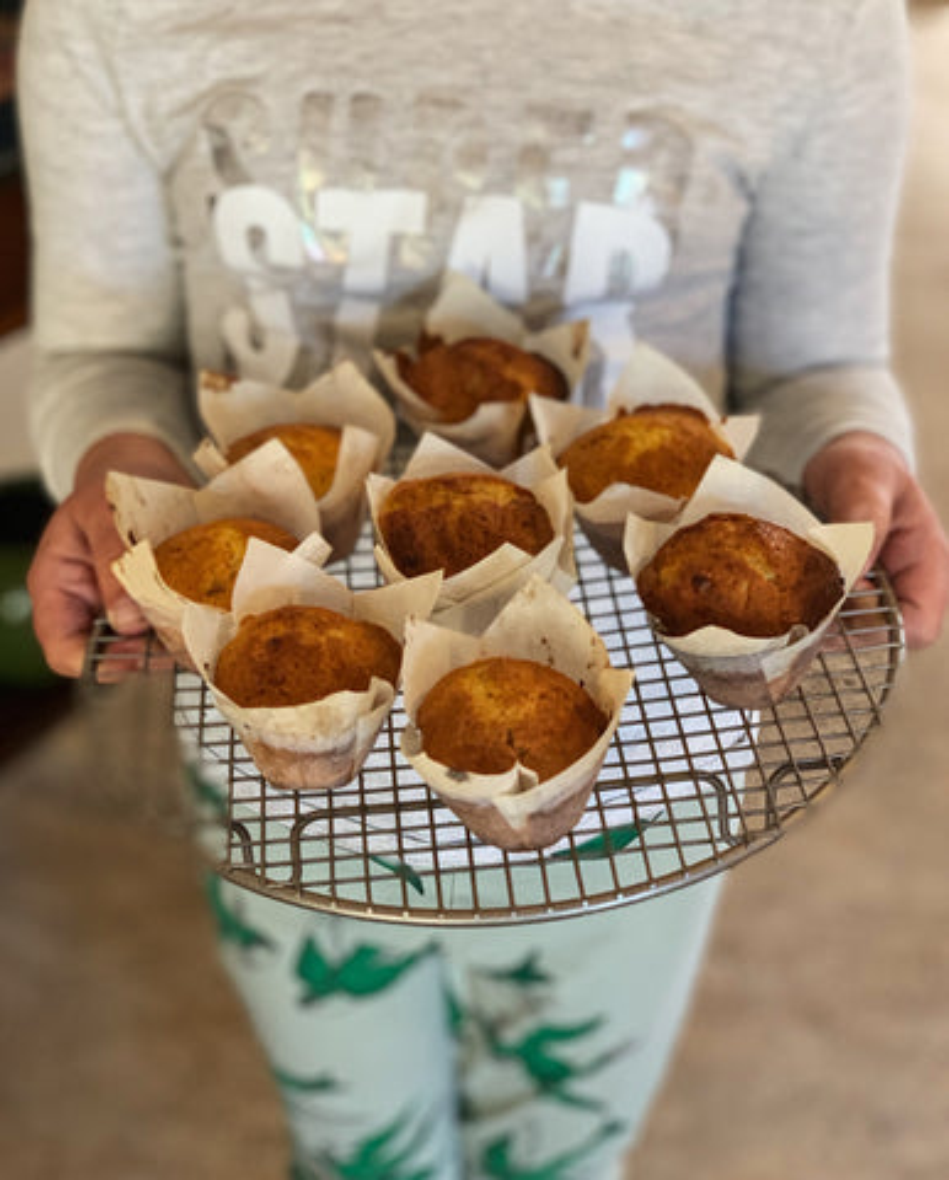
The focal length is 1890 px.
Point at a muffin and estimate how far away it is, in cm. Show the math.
Position in the image: (738, 578)
Endpoints: (637, 576), (842, 581)
Apparent size = √((842 - 637)² + (581 - 576)²) = 205 px
Actual size ≈ 7.4 cm
Depth = focal length × actual size / apparent size = 1890 × 7.4 / 205 = 68.2 cm
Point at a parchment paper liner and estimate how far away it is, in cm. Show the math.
Position in the image: (517, 787)
Endpoints: (510, 849), (532, 578)
Apparent size = √((532 - 510)² + (849 - 578)²) = 272 px
Actual size ≈ 9.5 cm
Depth = focal length × actual size / apparent size = 1890 × 9.5 / 272 = 66.0 cm
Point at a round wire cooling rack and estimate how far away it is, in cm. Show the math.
Position in the image: (625, 829)
Endpoints: (205, 844), (876, 726)
Apparent size = √((876 - 205)² + (844 - 726)²) = 681 px
Actual size ≈ 23.6 cm
Depth = focal length × actual size / apparent size = 1890 × 23.6 / 681 = 65.5 cm
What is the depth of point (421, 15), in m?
0.73
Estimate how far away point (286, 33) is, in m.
0.73
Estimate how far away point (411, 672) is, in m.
0.66
